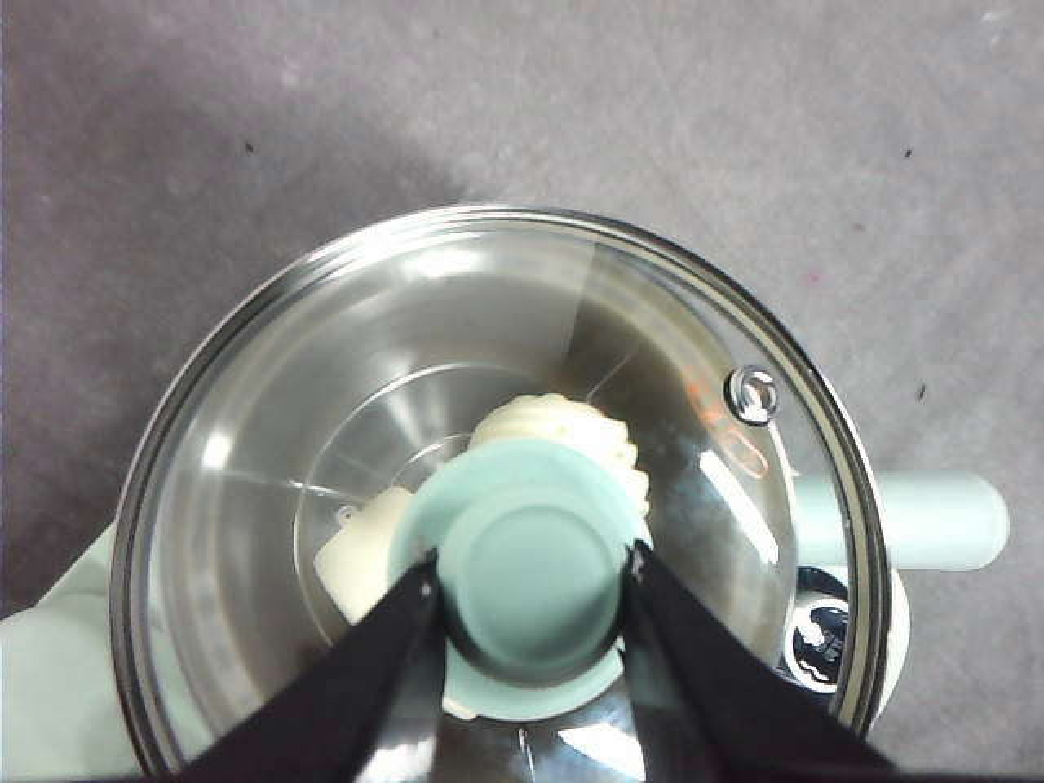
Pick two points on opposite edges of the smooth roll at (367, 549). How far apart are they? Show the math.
True size ~ 3.3 cm
Edge pixels: (332, 599), (409, 491)
Apparent size = sqrt((409 - 332)**2 + (599 - 491)**2) = 133 px
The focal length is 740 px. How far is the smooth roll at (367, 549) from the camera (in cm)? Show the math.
Distance = focal length * true size / apparent size = 740 * 3.3 / 133 = 18.4 cm
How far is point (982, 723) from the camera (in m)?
0.34
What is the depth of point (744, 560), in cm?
17.2
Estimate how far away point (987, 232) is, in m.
0.38
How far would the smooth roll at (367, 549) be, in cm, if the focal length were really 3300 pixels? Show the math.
Distance = focal length * true size / apparent size = 3300 * 3.3 / 133 = 81.9 cm
